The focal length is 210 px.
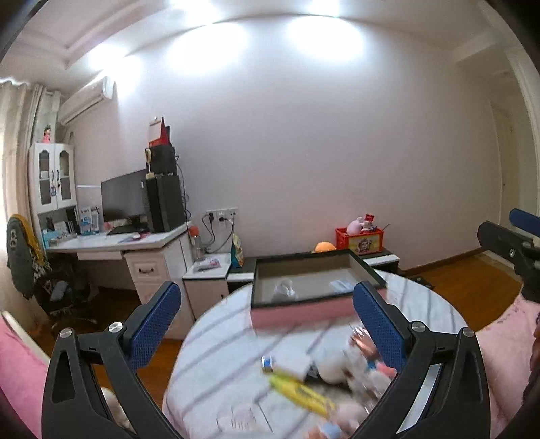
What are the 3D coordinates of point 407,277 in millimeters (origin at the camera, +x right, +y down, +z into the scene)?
(1347, 516, 1584)

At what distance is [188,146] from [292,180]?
2.750 feet

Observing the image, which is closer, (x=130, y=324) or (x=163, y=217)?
(x=130, y=324)

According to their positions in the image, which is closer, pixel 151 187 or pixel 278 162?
pixel 151 187

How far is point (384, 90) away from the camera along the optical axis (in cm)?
130.9

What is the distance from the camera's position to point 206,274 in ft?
4.170

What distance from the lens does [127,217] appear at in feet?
4.571

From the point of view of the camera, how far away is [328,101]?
53.56 inches

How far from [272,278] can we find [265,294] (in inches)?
3.39

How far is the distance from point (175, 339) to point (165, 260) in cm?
61.8

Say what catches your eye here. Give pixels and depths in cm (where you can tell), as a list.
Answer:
- round white table (219, 371): 25.9 cm
- pink box (297, 312): 36.3 cm
- small cube (267, 364): 26.4 cm
- white desk (135, 245): 103.3 cm
- yellow pack (300, 392): 20.4 cm
- dark chair (61, 290)

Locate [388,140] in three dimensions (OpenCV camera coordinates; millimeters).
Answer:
(1019, -671, 1403)

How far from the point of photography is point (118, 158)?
1.475 m

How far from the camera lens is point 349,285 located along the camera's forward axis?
1.372 feet

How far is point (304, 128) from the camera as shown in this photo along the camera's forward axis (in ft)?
4.630

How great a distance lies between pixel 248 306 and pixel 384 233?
1529 millimetres

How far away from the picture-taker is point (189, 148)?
1453 millimetres
